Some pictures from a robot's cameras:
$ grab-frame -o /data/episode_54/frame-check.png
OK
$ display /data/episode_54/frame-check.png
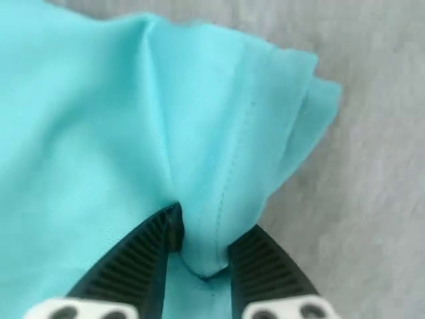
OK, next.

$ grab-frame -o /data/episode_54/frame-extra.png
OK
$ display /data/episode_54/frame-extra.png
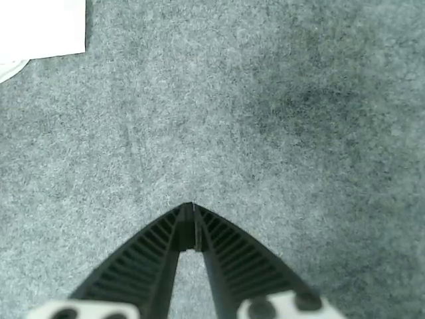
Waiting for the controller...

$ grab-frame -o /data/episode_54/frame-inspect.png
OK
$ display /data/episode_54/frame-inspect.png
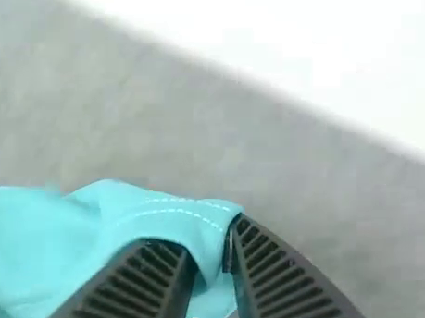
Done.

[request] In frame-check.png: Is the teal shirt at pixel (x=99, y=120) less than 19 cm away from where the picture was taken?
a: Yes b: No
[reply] a: Yes
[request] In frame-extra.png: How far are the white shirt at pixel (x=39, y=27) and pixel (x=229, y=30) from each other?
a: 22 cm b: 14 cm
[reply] b: 14 cm
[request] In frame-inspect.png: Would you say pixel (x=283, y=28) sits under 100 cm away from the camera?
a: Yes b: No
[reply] a: Yes
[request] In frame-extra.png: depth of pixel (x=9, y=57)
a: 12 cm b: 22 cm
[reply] b: 22 cm
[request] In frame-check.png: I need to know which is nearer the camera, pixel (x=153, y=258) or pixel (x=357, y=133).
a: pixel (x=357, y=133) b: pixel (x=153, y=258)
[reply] b: pixel (x=153, y=258)
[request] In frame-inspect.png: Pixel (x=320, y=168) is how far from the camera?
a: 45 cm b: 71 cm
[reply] a: 45 cm
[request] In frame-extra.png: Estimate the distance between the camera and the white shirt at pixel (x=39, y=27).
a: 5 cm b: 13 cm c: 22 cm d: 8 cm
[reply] c: 22 cm
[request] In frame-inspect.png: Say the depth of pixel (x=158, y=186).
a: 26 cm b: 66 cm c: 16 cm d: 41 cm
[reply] d: 41 cm
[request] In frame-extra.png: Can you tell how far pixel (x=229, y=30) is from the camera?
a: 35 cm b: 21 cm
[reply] b: 21 cm
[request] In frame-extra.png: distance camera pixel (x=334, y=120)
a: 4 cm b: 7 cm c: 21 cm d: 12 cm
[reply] c: 21 cm
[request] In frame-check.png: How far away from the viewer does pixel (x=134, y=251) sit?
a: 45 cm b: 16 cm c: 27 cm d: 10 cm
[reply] d: 10 cm
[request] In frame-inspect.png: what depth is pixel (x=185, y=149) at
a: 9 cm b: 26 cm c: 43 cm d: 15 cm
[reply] c: 43 cm
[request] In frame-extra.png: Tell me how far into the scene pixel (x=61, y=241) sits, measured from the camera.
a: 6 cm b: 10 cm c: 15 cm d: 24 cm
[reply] d: 24 cm
